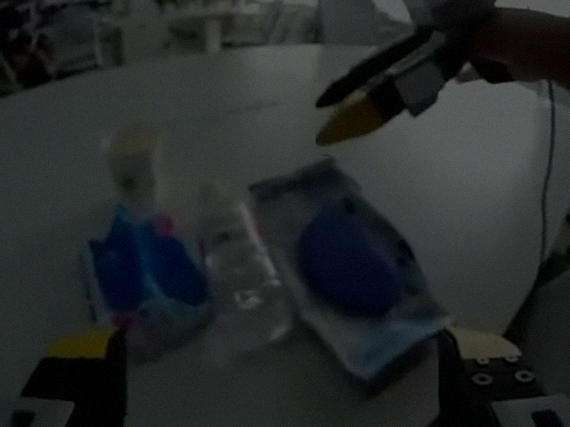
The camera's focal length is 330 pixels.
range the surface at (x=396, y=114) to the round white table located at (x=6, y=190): 51.5 cm
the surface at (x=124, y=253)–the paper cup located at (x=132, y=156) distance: 9.9 cm
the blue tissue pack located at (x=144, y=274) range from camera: 22.3 cm
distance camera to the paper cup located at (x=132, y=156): 29.9 cm
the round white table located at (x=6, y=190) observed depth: 35.3 cm
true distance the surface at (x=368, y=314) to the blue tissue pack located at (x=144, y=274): 17.9 cm
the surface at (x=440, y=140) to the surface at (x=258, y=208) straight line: 44.7 cm
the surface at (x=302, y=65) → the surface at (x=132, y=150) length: 78.4 cm
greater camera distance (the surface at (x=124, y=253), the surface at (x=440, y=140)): The surface at (x=440, y=140)
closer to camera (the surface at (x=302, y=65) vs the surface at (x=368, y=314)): The surface at (x=368, y=314)
